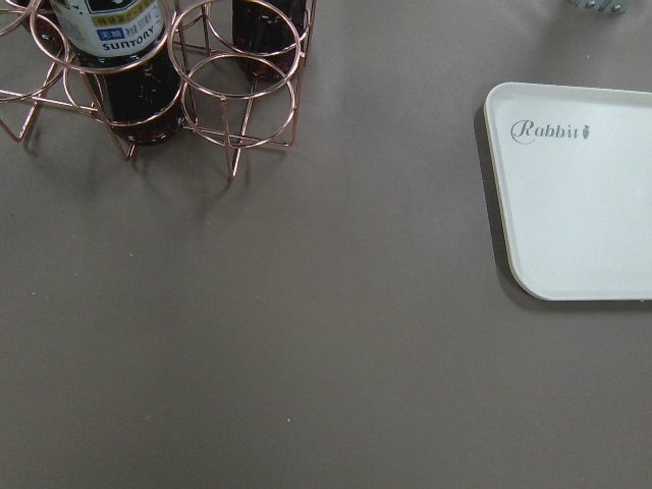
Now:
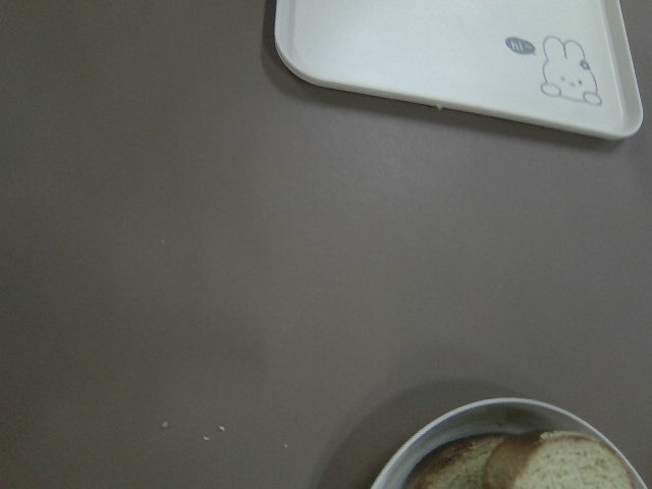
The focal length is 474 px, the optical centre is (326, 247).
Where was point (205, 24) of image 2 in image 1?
[484, 306]
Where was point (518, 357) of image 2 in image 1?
out of view
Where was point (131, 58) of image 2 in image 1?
[446, 346]
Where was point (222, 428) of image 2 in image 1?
out of view
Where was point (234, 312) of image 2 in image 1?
out of view
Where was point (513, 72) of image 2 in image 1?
out of view
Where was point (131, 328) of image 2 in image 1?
out of view
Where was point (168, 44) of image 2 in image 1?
[465, 328]
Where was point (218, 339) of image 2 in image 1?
out of view
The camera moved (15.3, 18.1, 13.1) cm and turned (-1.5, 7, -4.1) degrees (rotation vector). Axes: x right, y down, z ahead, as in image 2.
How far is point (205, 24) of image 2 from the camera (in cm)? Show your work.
Match in image 1: (484, 306)
Lens distortion: small
Corrected for the turn = (484, 306) rotated by (1.5, -7, 4.1) degrees = (418, 300)
Shift in y = 300 − 24 = 276 px
Pixels from centre = 300 − 247 = 53 px
Depth = (focal length × move down − pixels from centre × move ahead) ÷ shift = (474 × 18.1 − 53 × 13.1) ÷ 276 = (8579.4 − 694.3) ÷ 276 = 7885.1 ÷ 276 = 28.6 cm
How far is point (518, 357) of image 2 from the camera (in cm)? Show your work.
Match in image 1: out of view, so can't triangulate
Depth by eye ≈ 27.8 cm
